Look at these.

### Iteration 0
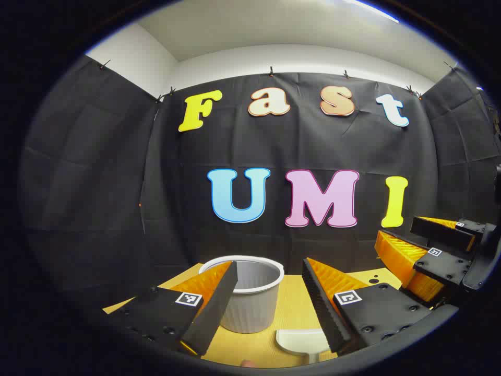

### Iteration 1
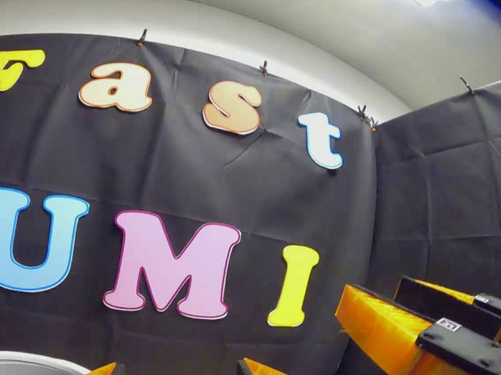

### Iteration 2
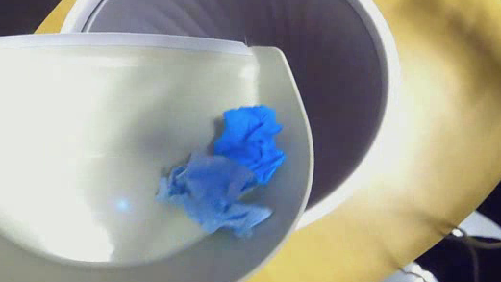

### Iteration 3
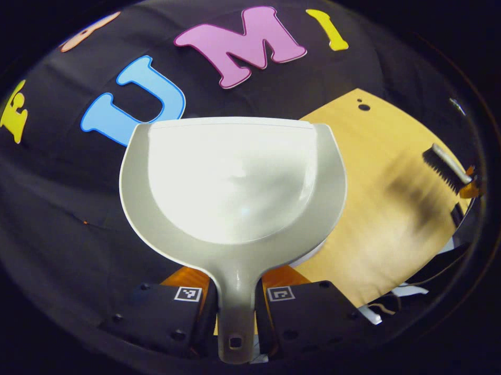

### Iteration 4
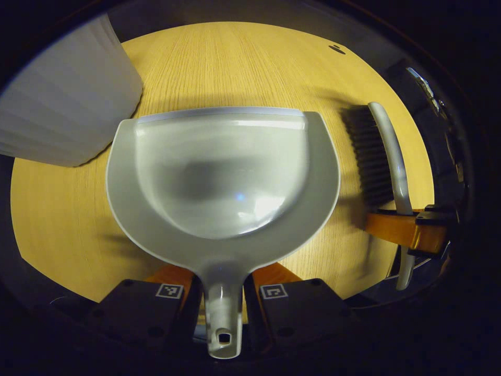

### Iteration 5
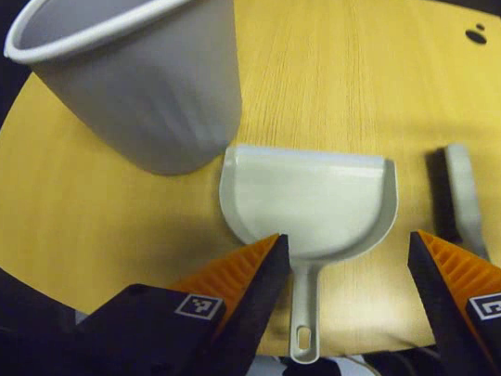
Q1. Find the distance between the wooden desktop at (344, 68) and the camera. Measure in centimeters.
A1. 42.8

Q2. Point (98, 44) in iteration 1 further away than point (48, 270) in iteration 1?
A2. Yes.

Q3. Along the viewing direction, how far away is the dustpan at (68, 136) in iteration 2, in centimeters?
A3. 12.5

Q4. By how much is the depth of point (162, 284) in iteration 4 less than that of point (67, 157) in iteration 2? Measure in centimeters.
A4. 5.1

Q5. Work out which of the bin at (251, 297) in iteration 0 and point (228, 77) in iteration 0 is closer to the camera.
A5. bin at (251, 297) in iteration 0

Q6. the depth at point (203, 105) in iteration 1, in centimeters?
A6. 92.8

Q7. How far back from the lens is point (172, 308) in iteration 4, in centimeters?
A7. 5.2

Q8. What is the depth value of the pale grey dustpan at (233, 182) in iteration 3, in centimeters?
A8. 16.6

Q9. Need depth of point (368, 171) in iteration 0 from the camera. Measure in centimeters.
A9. 68.5

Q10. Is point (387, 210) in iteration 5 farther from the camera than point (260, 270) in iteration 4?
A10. Yes.

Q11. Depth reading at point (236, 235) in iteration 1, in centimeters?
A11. 84.8

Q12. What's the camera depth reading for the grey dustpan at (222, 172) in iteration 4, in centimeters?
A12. 15.8

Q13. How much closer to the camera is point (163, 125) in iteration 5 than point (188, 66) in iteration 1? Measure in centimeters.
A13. 71.4

